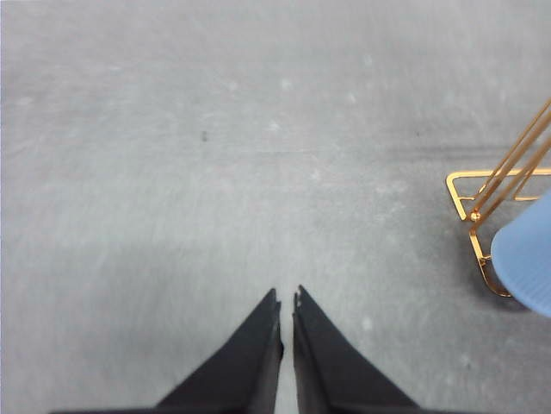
(1) How far back from the lens is point (430, 316) (centimetres)? Round it. Reply in plain English.
Solution: That's 32 cm.
(2) Could you check if point (452, 129) is closer to the camera than 70 cm? Reply YES or NO.
Solution: YES
(3) Calculate the distance from point (102, 21) to point (150, 325). (in centimetres) Round it. Reply in plain English.
Solution: My estimate is 44 cm.
(4) Distance from point (307, 355) to point (426, 128) (centimetres)? Round it. Reply in plain English.
Solution: Around 40 cm.
